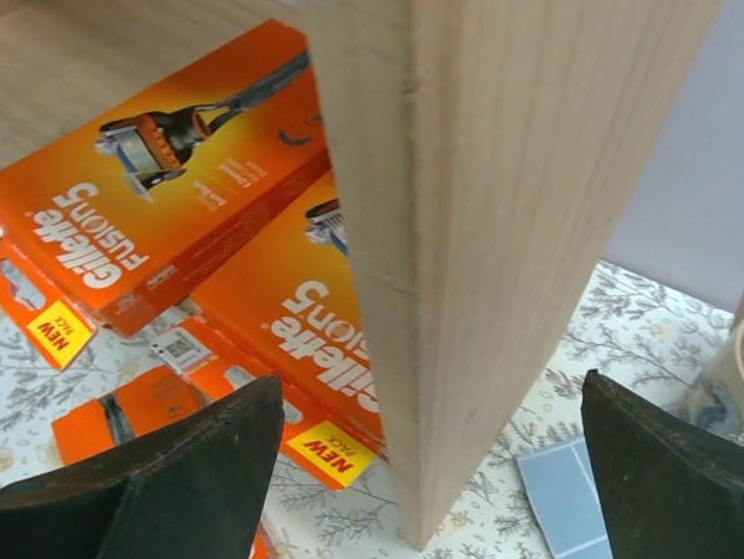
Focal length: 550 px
(1) Suppose the image is mirrored across its horizontal midline. Is the orange pack located at (142, 200) then left or right of centre?
Solution: Left.
(2) If you cut the picture in two and binned the half without the part of the box located at (153, 402), which half, right or left, did you bin?
Solution: Right.
